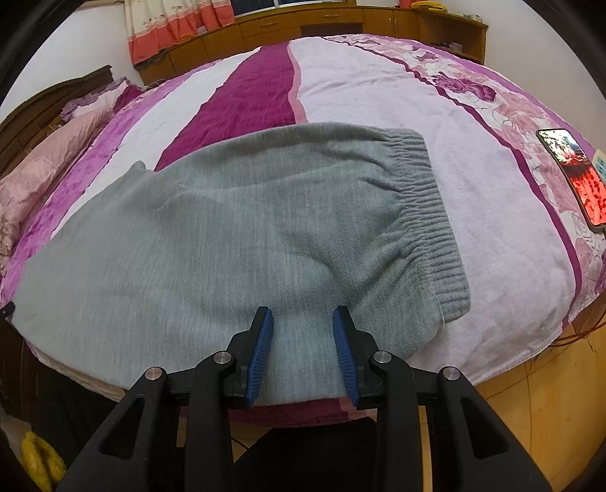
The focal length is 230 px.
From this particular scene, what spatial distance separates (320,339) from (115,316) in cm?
14.4

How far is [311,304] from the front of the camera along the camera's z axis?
11.1 cm

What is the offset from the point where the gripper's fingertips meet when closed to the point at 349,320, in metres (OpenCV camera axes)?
(0.019, -0.007, -0.032)

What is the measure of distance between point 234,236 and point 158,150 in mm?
254

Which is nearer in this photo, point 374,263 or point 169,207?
point 374,263

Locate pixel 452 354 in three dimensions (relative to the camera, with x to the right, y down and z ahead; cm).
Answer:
(7.9, 5.3, 9.6)

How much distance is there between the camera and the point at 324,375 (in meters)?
0.094

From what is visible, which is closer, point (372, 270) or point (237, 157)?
point (372, 270)

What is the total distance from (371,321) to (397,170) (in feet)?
0.282

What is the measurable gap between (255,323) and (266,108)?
267 mm

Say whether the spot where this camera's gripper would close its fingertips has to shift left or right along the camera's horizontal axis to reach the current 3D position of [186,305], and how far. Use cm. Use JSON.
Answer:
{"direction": "left", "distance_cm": 6.9}

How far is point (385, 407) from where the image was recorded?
0.174 feet

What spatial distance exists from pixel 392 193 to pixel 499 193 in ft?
0.329

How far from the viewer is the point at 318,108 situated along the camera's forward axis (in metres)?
0.227

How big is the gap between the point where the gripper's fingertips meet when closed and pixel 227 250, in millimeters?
59

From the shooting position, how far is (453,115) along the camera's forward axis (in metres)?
0.186

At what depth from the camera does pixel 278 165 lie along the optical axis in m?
0.148

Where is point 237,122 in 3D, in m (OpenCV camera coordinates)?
(-0.080, -0.162, 0.246)

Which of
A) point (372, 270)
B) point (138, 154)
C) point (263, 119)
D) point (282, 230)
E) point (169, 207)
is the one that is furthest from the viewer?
point (138, 154)

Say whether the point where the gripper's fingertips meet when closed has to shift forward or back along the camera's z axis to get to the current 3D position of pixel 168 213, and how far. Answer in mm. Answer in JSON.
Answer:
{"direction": "forward", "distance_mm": 24}

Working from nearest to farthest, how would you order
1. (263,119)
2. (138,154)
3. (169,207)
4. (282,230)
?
(282,230) < (169,207) < (263,119) < (138,154)

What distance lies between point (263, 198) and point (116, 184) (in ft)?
0.686

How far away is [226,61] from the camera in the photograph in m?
0.804

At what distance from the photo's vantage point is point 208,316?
0.116 metres

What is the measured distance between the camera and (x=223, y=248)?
132mm

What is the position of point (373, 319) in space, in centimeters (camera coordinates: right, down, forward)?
(3.3, 3.1, 10.2)

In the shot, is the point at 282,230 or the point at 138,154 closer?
the point at 282,230
